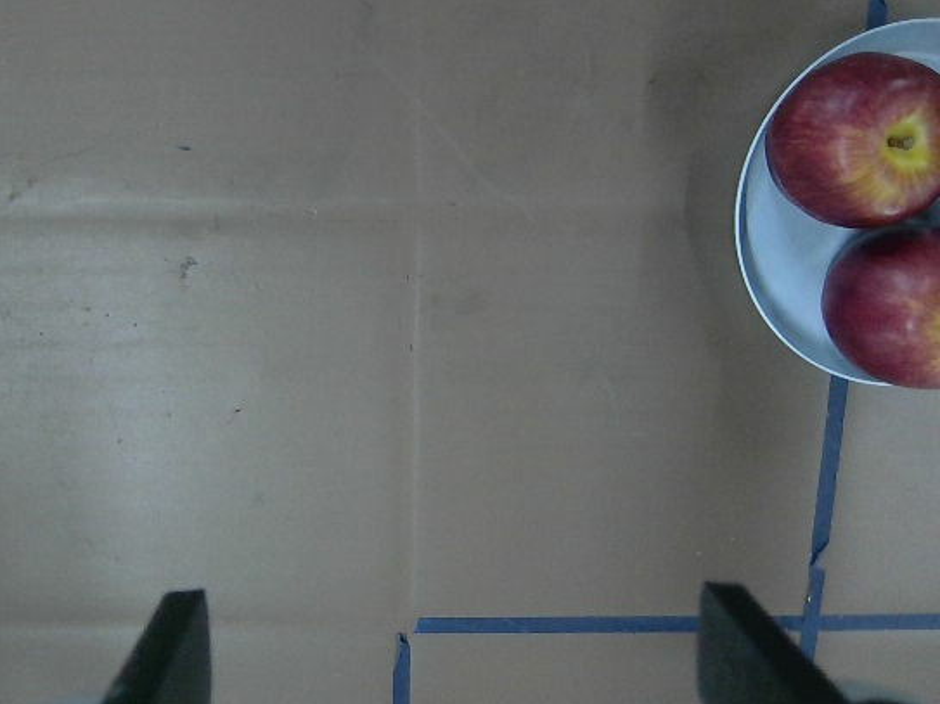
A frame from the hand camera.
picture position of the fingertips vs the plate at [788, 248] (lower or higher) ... lower
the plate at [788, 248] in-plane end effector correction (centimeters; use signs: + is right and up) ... 19.1, 6.8
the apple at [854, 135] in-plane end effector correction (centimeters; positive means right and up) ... 18.5, 11.7
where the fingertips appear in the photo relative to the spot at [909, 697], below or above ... above
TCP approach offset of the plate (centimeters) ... 26.2
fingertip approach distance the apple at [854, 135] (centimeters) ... 19.8
